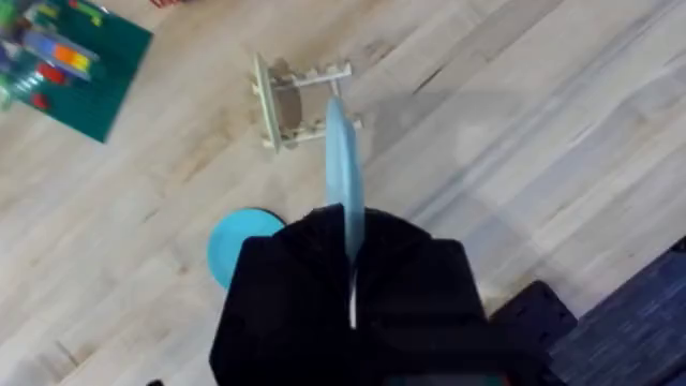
- how far between the surface at x=480, y=131 and the surface at x=79, y=128
Reply in plain English.
- The direct distance between the surface at x=480, y=131 and the surface at x=79, y=128 works out to 52.6 cm.
- How far does the surface at x=536, y=205 lie from the point of view of this shot? Reply in plain English.
- The scene depth at the surface at x=536, y=205 is 48.9 cm.
- Estimate how far the surface at x=104, y=371 lies from the surface at x=213, y=108 in the physical scene. Reply in plain English.
- The Euclidean distance from the surface at x=213, y=108 to the surface at x=104, y=371 measures 38.7 cm.
- Work out how far the surface at x=480, y=131 is from the camera's viewpoint. Reply in plain English.
- In this image, the depth of the surface at x=480, y=131 is roughly 49.1 cm.
